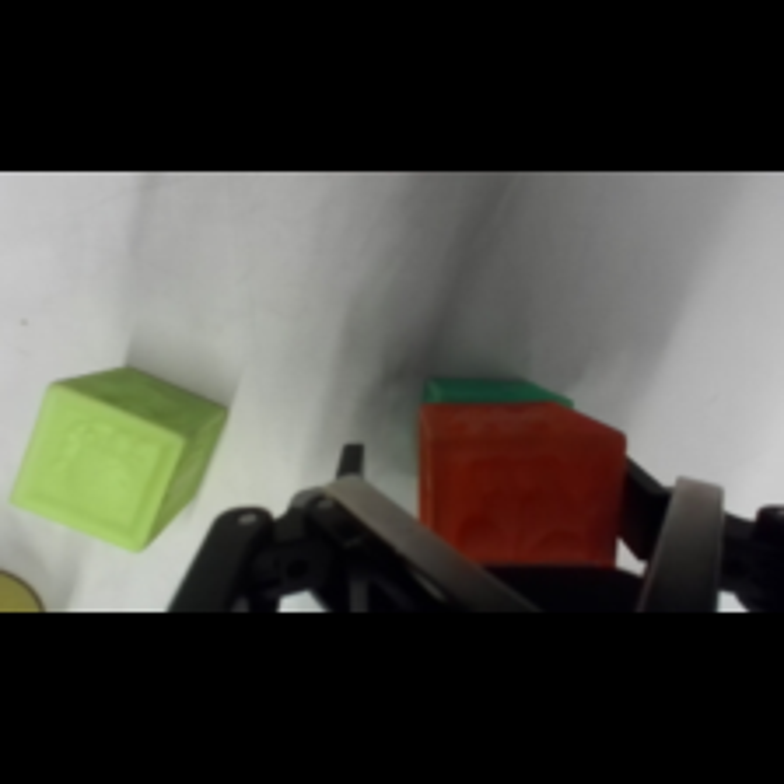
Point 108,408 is 4.9 centimetres above the table.
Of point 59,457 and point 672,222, point 672,222 is lower.
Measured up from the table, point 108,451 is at 4.9 centimetres.
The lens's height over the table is 21.3 centimetres.
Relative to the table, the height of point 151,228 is 0.0 centimetres.
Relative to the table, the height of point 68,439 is 4.9 centimetres.
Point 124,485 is 4.9 centimetres above the table.
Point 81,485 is 4.9 centimetres above the table.
